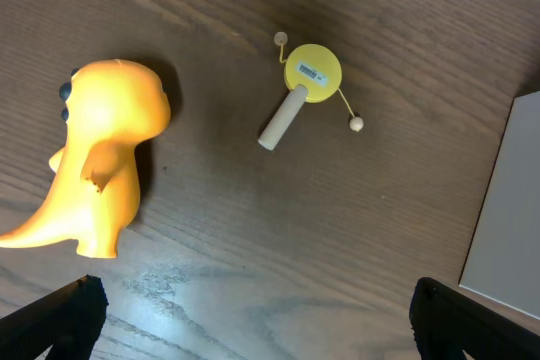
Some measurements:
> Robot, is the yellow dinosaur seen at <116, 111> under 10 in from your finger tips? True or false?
True
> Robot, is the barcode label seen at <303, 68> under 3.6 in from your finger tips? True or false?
False
